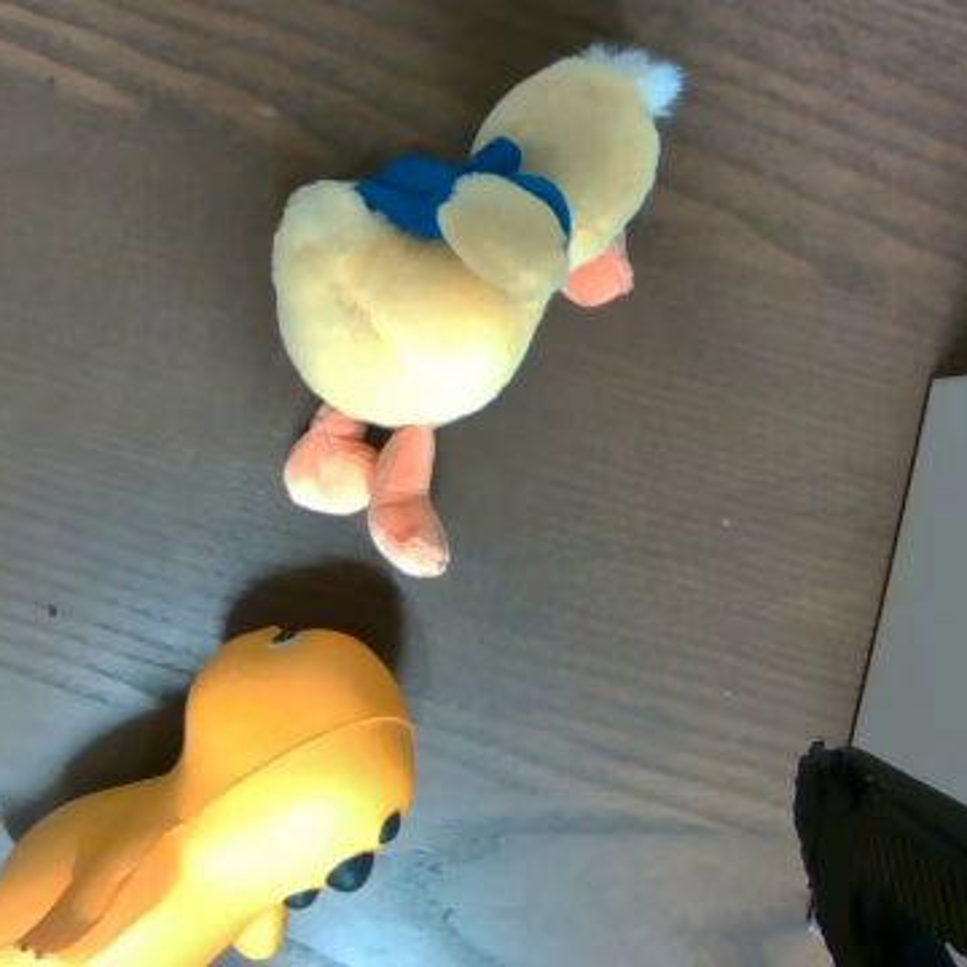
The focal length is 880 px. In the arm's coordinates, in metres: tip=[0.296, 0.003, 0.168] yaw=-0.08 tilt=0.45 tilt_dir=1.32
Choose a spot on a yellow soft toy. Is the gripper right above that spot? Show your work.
Yellow soft toy: at (433, 251)
Where the gripper would land: (334, 586)
Gap right in the picture ≈ 0.021 m
Gap up in the picture ≈ 0.088 m
Picture right, in the arm's axes = (cos(yaw), sin(yaw)) = (cos(-0.08), sin(-0.08)) = (0.997, -0.080)
Picture up, in the arm's axes = (-sin(yaw), cos(yaw)) = (0.080, 0.997)
Move = gap right · picture right + gap up · picture up = 0.021 · (0.997, -0.080) + 0.088 · (0.080, 0.997) = (0.028, 0.086) m
Target = tip + move = (0.296, 0.003) + (0.028, 0.086) = (0.324, 0.089) m
Distance to move = √(0.028² + 0.086²) = 0.090 m
Lined up (within 0.02 m)? 0.090 ≥ 0.02, so no
